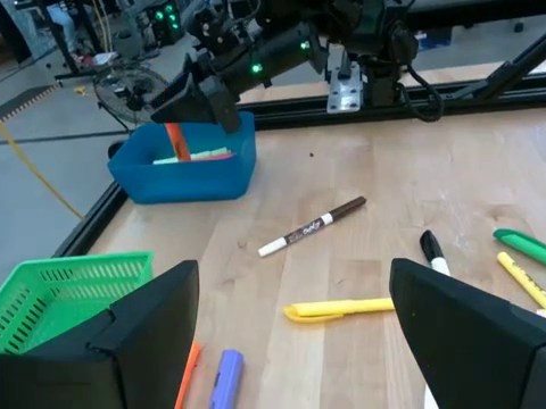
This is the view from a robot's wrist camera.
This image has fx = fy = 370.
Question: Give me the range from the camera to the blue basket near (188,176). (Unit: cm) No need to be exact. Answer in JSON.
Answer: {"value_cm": 45}

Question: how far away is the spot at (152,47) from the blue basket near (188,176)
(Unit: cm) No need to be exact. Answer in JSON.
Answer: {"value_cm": 425}

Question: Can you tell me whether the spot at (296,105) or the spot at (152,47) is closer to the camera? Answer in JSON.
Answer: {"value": "spot at (296,105)"}

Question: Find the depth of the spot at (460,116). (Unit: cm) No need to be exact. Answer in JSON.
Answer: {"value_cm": 54}

